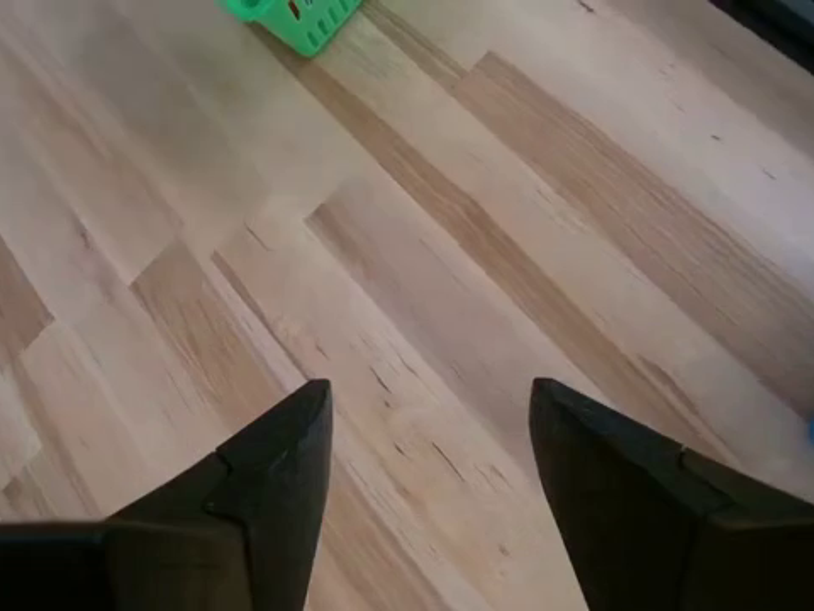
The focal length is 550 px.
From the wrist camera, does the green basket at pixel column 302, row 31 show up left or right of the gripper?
left

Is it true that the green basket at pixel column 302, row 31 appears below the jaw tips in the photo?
no

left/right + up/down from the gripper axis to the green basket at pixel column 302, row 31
left: 0.048 m, up: 0.085 m

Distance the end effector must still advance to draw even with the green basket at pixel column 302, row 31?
0.172 m

